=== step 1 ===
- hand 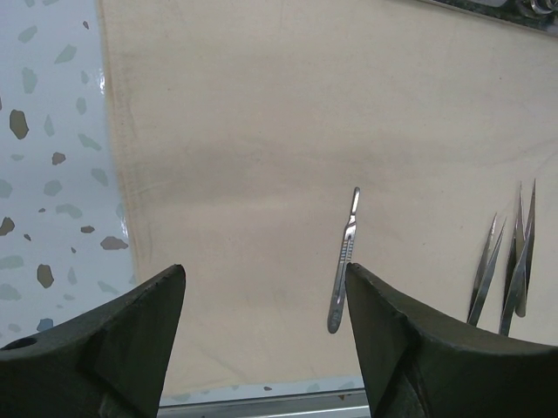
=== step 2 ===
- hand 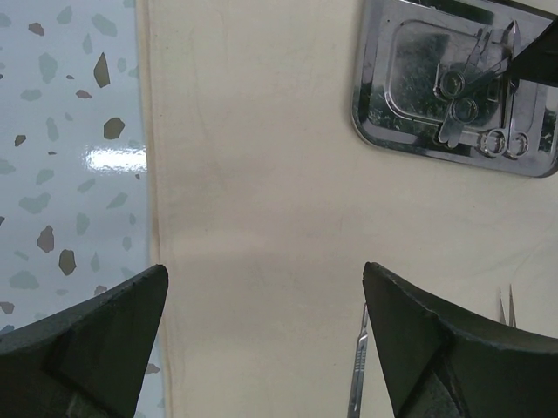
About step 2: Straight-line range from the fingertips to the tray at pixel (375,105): 22.4 cm.
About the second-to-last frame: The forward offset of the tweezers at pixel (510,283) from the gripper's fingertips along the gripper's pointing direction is 8.1 cm.
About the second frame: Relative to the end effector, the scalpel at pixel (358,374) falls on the right.
